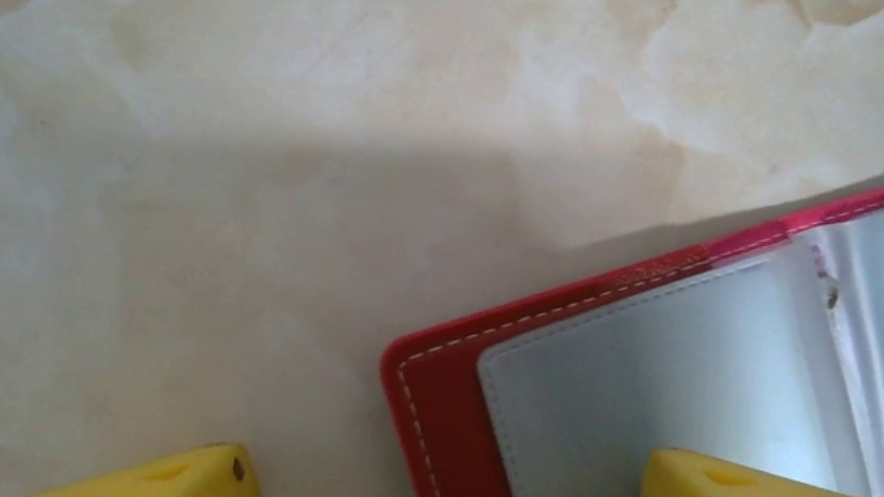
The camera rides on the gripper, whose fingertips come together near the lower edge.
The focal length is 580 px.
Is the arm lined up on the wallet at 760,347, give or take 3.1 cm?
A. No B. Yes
A. No
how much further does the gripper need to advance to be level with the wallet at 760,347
0.7 in
